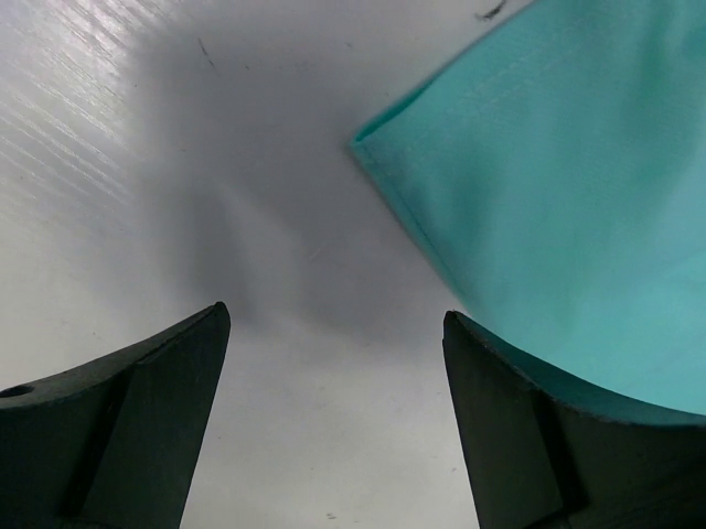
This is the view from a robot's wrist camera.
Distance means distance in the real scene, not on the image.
### Next, the distance between pixel (393, 206) and pixel (41, 386).
11 cm

### Next, the distance between pixel (217, 67) and pixel (435, 422).
19 cm

### Next, the distance between pixel (276, 396) and pixel (75, 312).
9 cm

### How far into the scene is pixel (435, 422), counting from the camera?
23 cm

### Estimate how far from the lens pixel (41, 386) is.
8 cm

### Can you tell me whether pixel (75, 312) or pixel (276, 396) is closer to the camera?
Pixel (75, 312)

### depth from camera for pixel (217, 67)
11 cm

